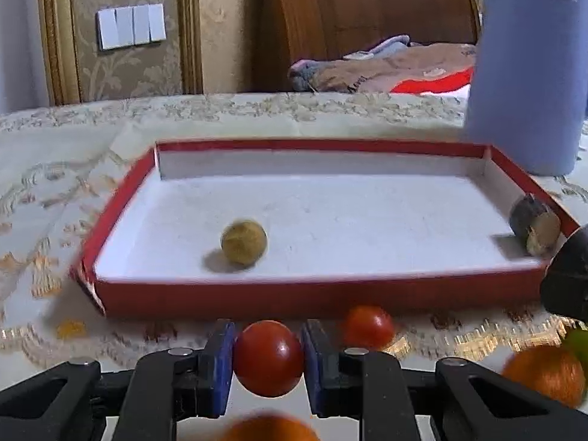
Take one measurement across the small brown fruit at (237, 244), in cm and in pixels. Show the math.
Actual size: about 2.9 cm
Edges: (220, 244), (267, 244)
Apparent size = 267 - 220 = 47 px
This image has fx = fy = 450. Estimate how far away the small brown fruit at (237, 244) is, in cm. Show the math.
Depth = focal length * actual size / apparent size = 450 * 2.9 / 47 = 27.8 cm
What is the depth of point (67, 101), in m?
0.88
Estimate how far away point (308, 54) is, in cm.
126.4
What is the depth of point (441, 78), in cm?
130.9
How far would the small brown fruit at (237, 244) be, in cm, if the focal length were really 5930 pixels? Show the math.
Depth = focal length * actual size / apparent size = 5930 * 2.9 / 47 = 365.9 cm
